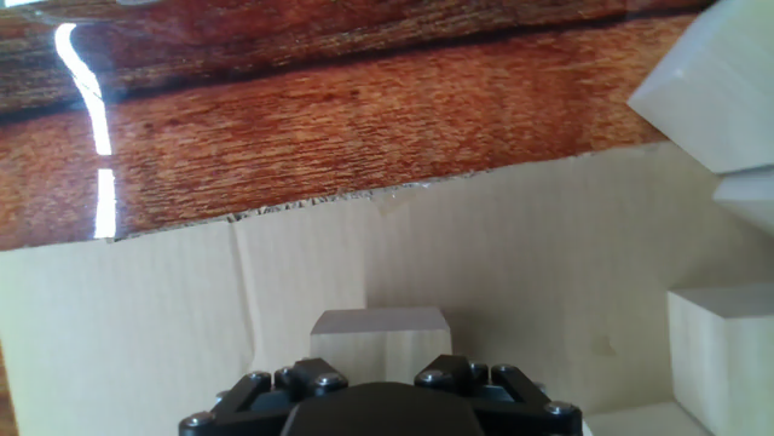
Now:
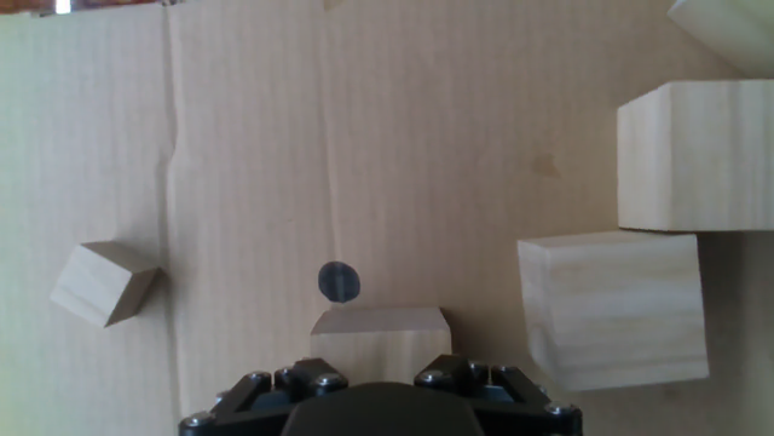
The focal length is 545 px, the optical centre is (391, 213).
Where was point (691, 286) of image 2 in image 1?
out of view
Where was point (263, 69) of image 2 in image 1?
[327, 274]
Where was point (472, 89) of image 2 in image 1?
[526, 278]
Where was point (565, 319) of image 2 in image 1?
out of view
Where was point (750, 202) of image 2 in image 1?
out of view
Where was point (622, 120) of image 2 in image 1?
[673, 304]
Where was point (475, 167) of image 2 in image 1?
[536, 351]
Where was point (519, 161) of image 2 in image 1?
[577, 343]
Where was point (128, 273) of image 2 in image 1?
out of view
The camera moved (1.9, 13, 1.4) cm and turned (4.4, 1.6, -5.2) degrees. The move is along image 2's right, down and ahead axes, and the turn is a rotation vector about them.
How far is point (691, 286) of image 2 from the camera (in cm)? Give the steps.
In image 1: out of view, so can't triangulate
Depth by eye ≈ 22.3 cm
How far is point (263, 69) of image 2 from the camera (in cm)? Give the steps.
In image 1: (327, 274)
Lens distortion: small
Without the rotation = (327, 274) rotated by (-4.4, -1.6, 5.2) degrees = (303, 310)
Disparity in y = 310 − 69 = 241 px
Pixels from centre = 310 − 213 = 97 px
Depth = (focal length × move down − pixels from centre × move ahead) ÷ disparity = (545 × 13 − 97 × 1.4) ÷ 241 = (7085 − 135.8) ÷ 241 = 6949.2 ÷ 241 = 28.8 cm
